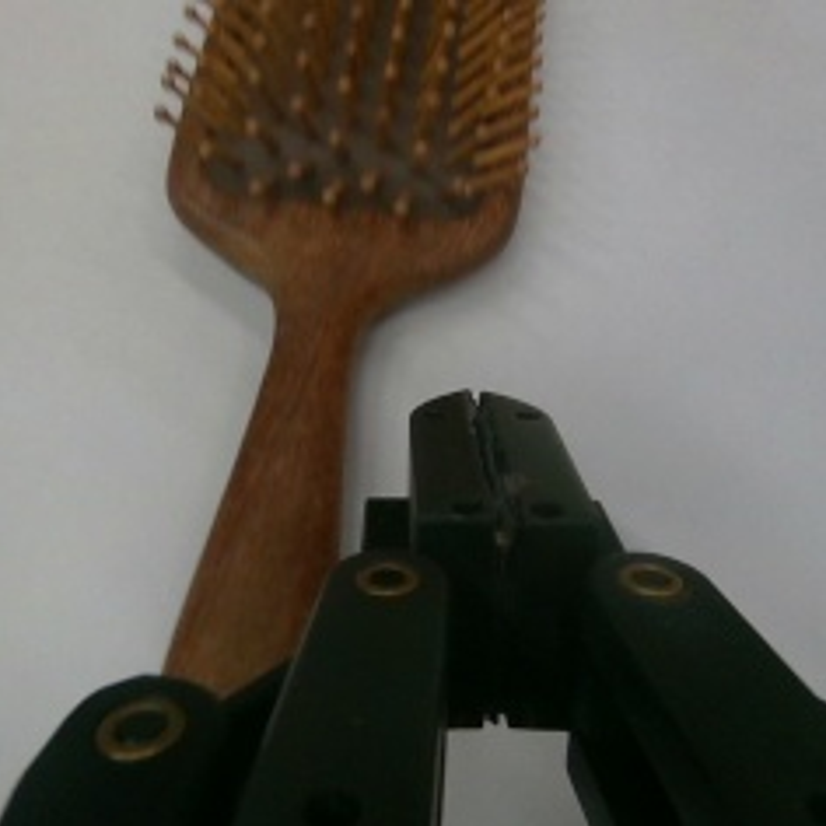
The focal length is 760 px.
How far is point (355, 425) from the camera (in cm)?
16.6
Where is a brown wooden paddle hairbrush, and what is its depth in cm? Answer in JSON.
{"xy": [355, 120], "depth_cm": 17.3}
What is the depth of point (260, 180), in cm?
16.6
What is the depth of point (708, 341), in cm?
18.0
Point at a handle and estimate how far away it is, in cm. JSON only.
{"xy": [267, 561], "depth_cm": 12.8}
